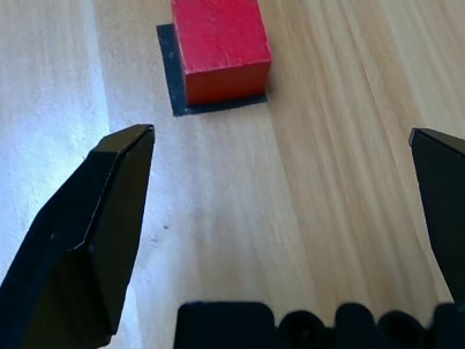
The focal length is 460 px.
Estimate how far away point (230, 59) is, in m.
0.200
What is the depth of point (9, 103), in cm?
22.2
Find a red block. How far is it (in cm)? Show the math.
Location: (220, 32)
Edge pixels: (179, 52), (267, 37)
Size in the image = sqrt((267 - 179)^2 + (52 - 37)^2) = 89 px
Actual size ≈ 4.0 cm
Distance = focal length * actual size / size in the image = 460 * 4.0 / 89 = 20.7 cm
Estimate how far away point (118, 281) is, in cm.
9.5
